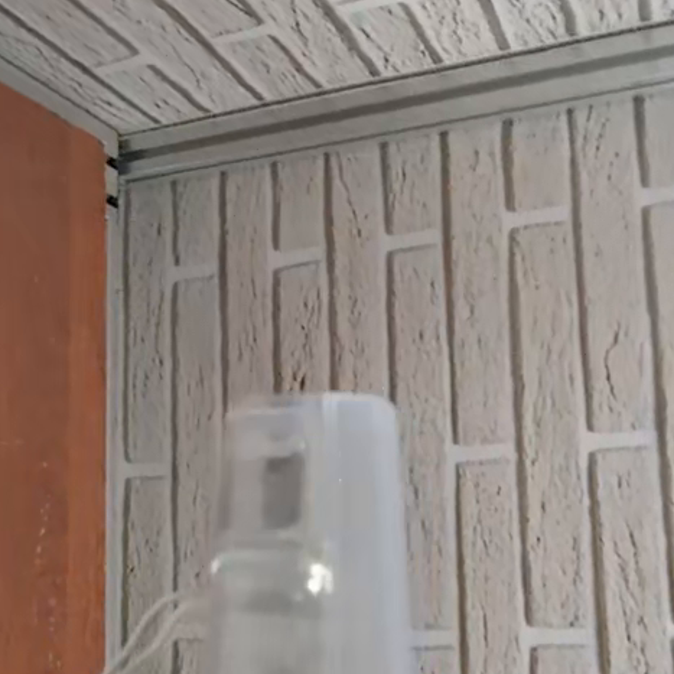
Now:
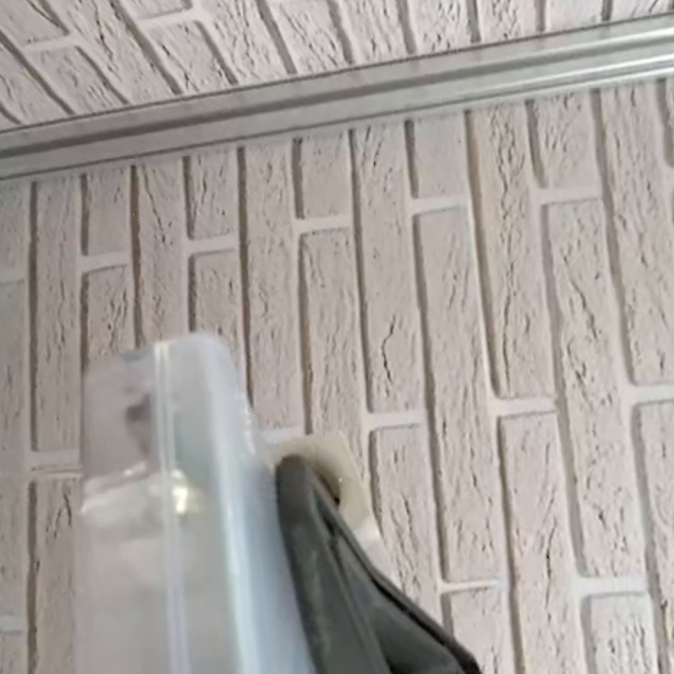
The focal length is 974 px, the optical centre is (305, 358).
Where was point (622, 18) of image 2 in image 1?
out of view
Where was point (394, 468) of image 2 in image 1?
[618, 494]
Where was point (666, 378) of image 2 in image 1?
out of view
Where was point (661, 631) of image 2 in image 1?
out of view
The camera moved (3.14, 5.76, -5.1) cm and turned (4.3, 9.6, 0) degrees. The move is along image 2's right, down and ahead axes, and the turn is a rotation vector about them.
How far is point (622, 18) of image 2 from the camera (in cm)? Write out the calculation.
Same point in image 1: out of view, so can't triangulate
Estimated depth ≈ 68.8 cm
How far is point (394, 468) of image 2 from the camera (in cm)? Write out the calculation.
Same point in image 1: (618, 494)
Lens distortion: small, but non-square pixels can throw off triangulation
Estimated depth ≈ 70.3 cm
